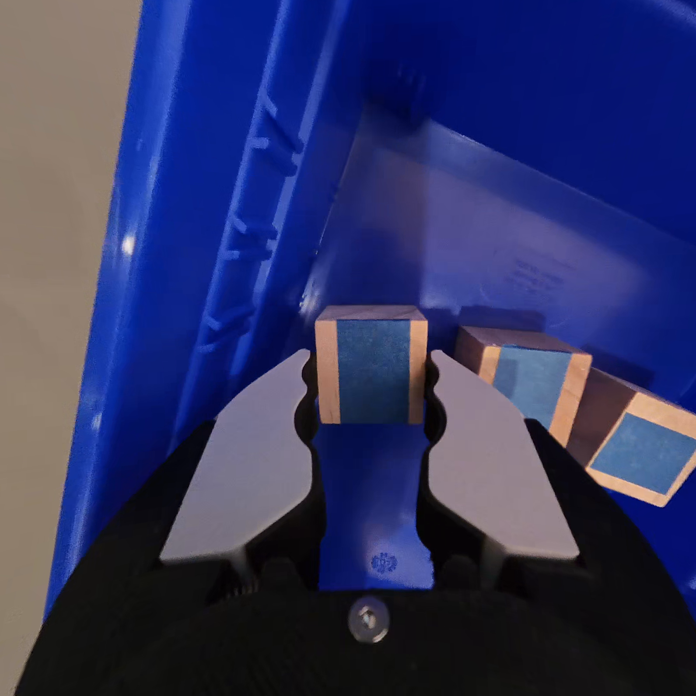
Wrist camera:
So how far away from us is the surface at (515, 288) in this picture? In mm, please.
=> 150
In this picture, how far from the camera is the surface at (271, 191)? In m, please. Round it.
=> 0.09
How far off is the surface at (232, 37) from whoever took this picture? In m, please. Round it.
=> 0.06
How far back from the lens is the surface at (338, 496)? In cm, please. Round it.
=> 18
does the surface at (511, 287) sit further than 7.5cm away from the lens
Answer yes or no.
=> yes
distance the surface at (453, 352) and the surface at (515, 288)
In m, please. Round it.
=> 0.04
